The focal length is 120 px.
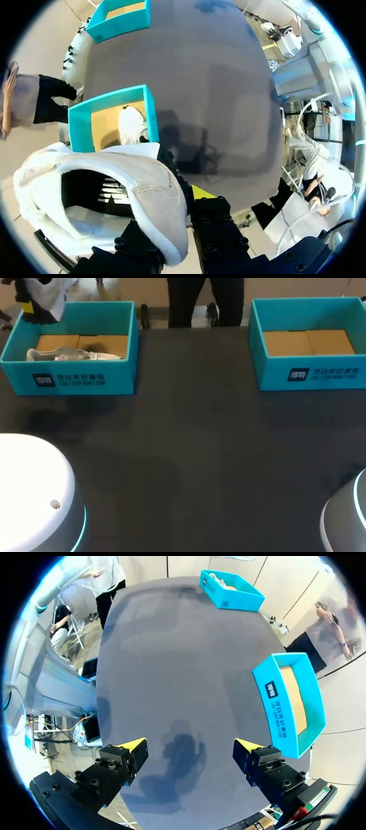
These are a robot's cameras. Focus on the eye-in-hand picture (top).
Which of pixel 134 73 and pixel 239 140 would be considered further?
pixel 239 140

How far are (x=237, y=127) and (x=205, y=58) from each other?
0.334 meters

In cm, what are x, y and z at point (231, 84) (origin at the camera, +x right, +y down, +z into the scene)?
(21.5, -24.0, 45.2)

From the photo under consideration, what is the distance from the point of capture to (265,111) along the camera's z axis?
18.86 inches

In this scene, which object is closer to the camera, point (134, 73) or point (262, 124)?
point (134, 73)

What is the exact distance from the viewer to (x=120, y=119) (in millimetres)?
364

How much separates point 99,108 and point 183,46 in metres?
0.439

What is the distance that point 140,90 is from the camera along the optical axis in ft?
1.026

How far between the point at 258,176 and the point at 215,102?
0.431 metres

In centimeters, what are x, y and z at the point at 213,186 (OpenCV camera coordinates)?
(13.9, 20.3, 48.5)

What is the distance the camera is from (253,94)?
1.527 ft

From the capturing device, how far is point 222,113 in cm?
45.9

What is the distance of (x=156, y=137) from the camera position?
0.385 metres

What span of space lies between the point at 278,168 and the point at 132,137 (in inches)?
29.41

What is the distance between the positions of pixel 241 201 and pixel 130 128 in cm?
60.3

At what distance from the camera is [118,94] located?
29.0 cm

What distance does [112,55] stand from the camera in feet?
1.278

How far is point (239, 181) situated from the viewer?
497 millimetres

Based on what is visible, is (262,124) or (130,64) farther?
(262,124)

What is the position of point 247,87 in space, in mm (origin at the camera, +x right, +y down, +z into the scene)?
(299, -240, 460)

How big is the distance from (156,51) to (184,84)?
20.7 centimetres
